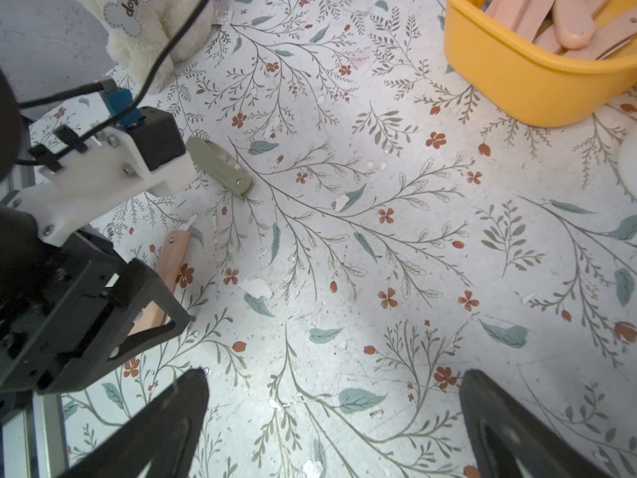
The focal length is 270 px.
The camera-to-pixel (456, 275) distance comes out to 19 cm.
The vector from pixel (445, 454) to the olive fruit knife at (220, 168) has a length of 28 cm.
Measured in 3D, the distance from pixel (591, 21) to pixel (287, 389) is 36 cm.
